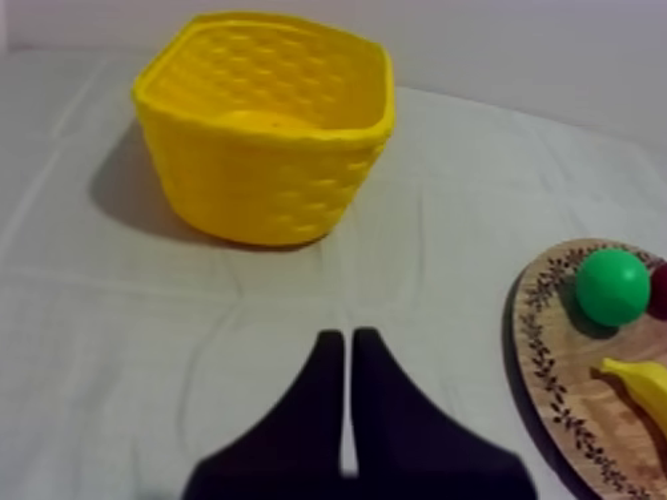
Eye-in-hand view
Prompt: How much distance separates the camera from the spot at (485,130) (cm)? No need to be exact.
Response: 65 cm.

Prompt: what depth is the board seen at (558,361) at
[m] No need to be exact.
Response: 0.36 m.

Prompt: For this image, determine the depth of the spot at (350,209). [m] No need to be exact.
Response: 0.48 m.

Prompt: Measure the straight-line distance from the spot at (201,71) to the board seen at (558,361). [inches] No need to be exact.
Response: 16 in.

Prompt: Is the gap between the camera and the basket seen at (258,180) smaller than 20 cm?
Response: No.

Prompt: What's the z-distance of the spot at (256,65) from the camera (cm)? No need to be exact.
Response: 51 cm.

